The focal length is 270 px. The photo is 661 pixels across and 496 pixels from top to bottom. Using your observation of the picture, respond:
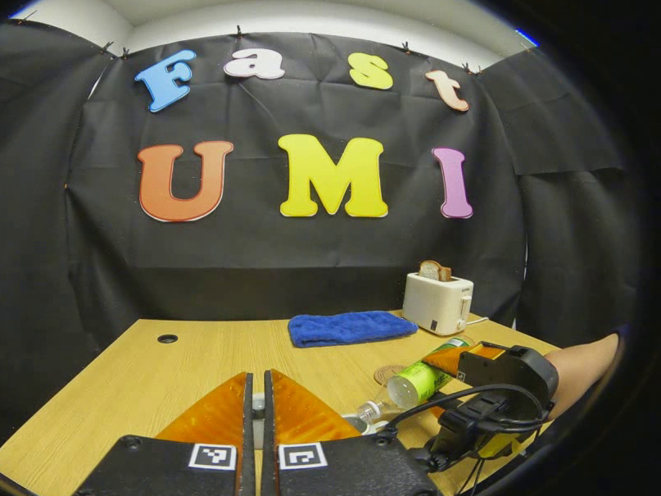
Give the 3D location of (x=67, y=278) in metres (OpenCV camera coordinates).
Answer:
(-0.732, 0.086, 0.456)

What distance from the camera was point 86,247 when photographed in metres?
0.518

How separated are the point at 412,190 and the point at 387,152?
15.9 centimetres

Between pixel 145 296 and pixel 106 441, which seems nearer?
pixel 106 441

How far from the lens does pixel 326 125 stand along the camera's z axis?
762mm

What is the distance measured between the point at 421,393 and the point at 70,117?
1.152m

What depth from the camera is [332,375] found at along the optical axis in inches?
17.20

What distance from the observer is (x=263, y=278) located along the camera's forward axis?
2.258 feet

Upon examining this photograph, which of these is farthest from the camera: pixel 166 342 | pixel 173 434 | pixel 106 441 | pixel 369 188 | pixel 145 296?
pixel 369 188

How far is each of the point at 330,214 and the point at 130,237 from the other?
58.5cm

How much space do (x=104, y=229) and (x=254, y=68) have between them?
32.01 inches

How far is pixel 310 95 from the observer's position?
75.8 cm

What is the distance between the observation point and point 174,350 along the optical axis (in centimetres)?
45.3

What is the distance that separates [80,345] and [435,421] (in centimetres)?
92.1

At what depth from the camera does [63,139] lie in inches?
16.33

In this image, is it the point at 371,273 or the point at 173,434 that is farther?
the point at 371,273

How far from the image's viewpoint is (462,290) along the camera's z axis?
1.992 ft

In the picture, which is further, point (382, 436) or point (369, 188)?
point (369, 188)

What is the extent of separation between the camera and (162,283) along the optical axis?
60.9 centimetres

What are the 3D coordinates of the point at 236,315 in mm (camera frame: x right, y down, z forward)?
(-258, 215, 676)

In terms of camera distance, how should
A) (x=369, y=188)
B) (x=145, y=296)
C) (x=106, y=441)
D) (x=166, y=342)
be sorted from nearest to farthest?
1. (x=106, y=441)
2. (x=166, y=342)
3. (x=145, y=296)
4. (x=369, y=188)

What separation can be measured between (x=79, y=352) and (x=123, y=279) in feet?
1.051

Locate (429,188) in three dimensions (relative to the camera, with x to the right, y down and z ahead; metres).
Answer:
(0.348, -0.224, 0.832)
